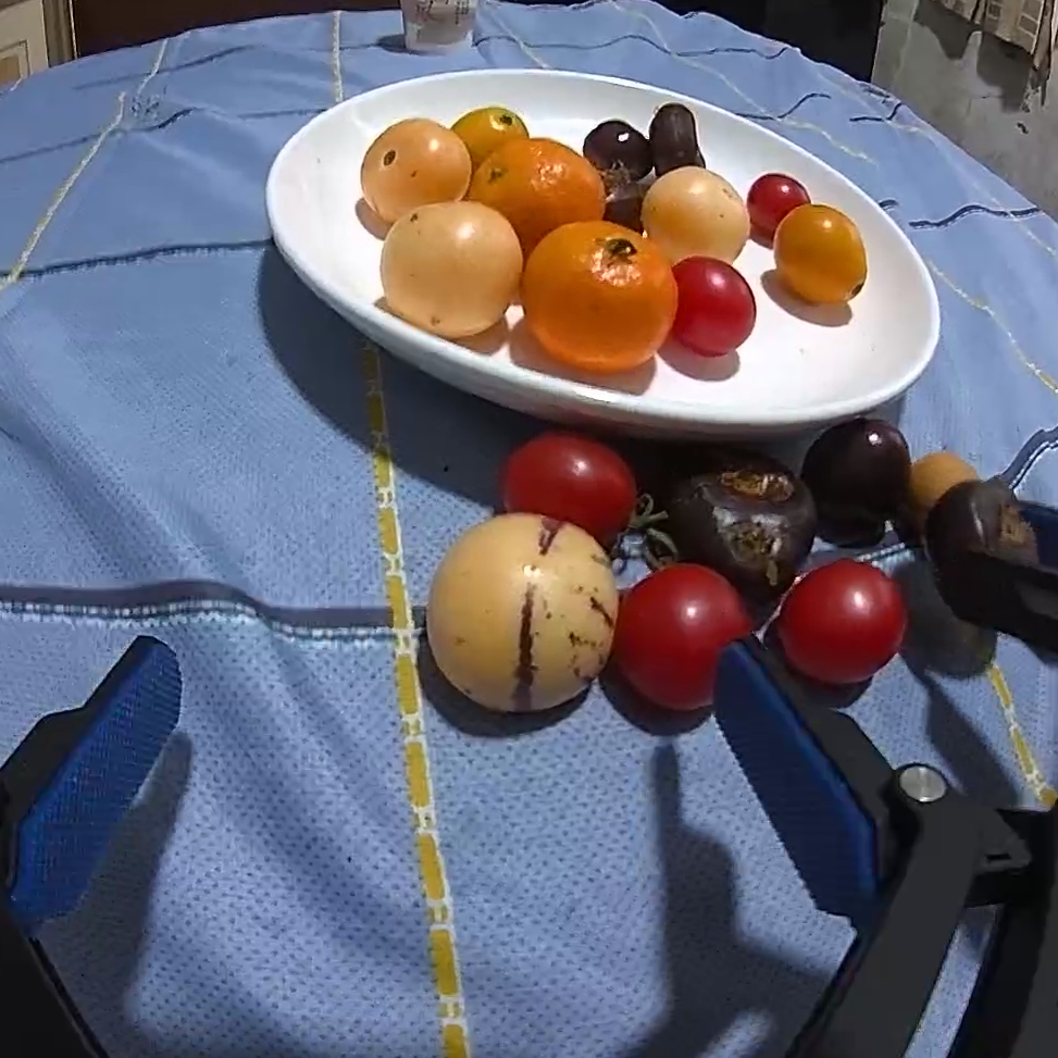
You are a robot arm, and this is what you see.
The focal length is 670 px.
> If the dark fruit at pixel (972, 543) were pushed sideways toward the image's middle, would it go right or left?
left
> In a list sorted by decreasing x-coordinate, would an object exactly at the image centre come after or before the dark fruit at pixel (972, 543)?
after
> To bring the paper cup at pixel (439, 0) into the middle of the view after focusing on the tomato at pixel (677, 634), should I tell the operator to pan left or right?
left
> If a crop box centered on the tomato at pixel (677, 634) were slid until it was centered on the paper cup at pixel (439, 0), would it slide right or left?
left
